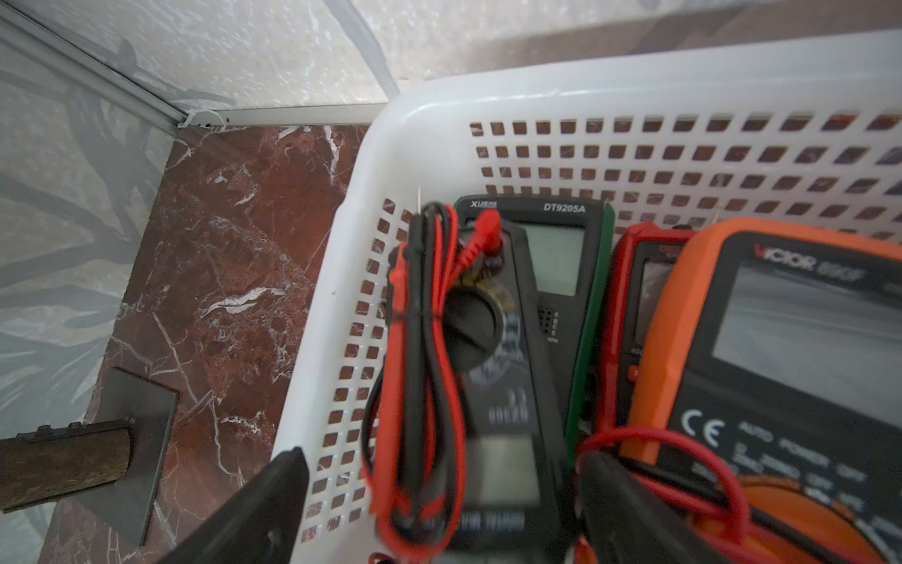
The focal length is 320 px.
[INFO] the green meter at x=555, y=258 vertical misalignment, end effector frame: up: 1.1 in
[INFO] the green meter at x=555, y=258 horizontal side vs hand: right
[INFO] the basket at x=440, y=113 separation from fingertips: 5.4 in
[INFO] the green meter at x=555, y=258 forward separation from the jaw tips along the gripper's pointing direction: 3.3 in
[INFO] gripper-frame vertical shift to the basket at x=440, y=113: up: 3.5 in
